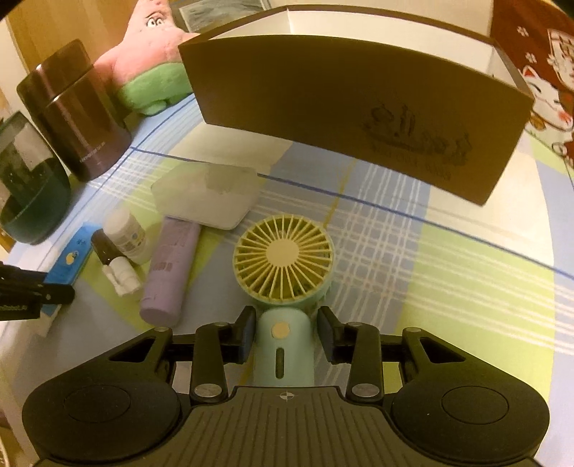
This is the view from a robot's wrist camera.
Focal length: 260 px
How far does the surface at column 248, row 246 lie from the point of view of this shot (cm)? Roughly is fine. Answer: 15 cm
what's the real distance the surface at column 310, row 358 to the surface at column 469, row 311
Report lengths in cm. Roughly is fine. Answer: 12 cm
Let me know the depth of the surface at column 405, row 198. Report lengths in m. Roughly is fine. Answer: 0.21 m
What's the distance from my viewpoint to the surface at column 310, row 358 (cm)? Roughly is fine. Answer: 11 cm
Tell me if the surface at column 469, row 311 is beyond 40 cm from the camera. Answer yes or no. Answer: No
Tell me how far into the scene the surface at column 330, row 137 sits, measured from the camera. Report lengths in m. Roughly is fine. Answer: 0.24 m
